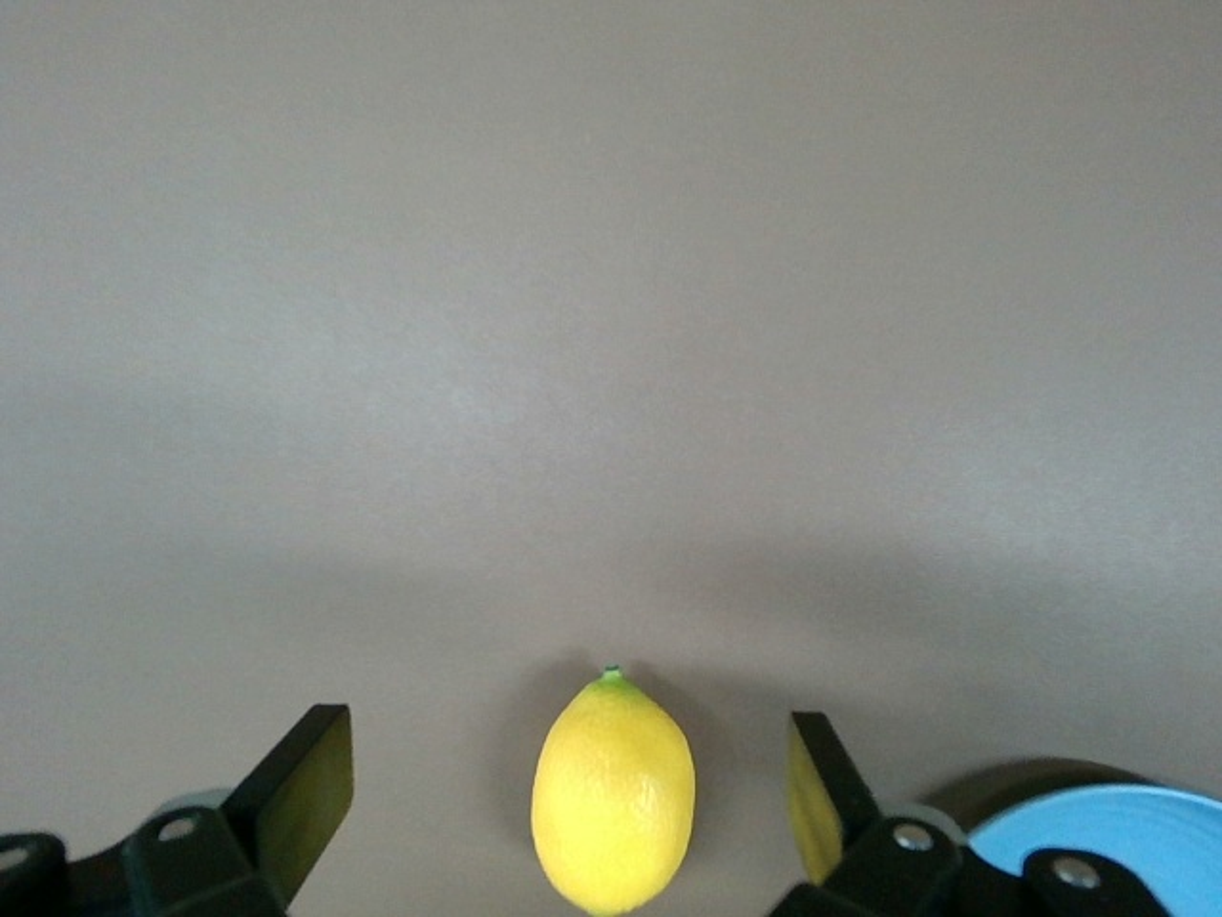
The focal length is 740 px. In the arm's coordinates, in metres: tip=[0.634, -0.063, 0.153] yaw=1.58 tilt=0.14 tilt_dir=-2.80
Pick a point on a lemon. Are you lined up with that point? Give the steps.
Lemon: at (613, 803)
Where the gripper would land: (611, 624)
Offset right in the picture ~ 0.003 m
Offset up in the picture ~ -0.056 m
Picture right, in the arm's axes = (cos(yaw), sin(yaw)) = (cos(1.58), sin(1.58)) = (-0.009, 1.000)
Picture up, in the arm's axes = (-sin(yaw), cos(yaw)) = (-1.000, -0.009)
Move = offset right * picture right + offset up * picture up = 0.003 * (-0.009, 1.000) + (-0.056) * (-1.000, -0.009) = (0.056, 0.004) m
Target = tip + move = (0.634, -0.063) + (0.056, 0.004) = (0.690, -0.059) m
Distance to move = sqrt(0.056**2 + 0.004**2) = 0.056 m
Lined up (within 0.02 m)? 0.056 >= 0.02, so no
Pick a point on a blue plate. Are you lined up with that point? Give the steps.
Blue plate: at (1159, 831)
Where the gripper would land: (611, 624)
Offset right in the picture ~ 0.223 m
Offset up in the picture ~ -0.086 m
Picture right, in the arm's axes = (cos(yaw), sin(yaw)) = (cos(1.58), sin(1.58)) = (-0.009, 1.000)
Picture up, in the arm's axes = (-sin(yaw), cos(yaw)) = (-1.000, -0.009)
Move = offset right * picture right + offset up * picture up = 0.223 * (-0.009, 1.000) + (-0.086) * (-1.000, -0.009) = (0.084, 0.224) m
Target = tip + move = (0.634, -0.063) + (0.084, 0.224) = (0.718, 0.161) m
Distance to move = sqrt(0.084**2 + 0.224**2) = 0.239 m
Lined up (within 0.02 m)? 0.239 >= 0.02, so no
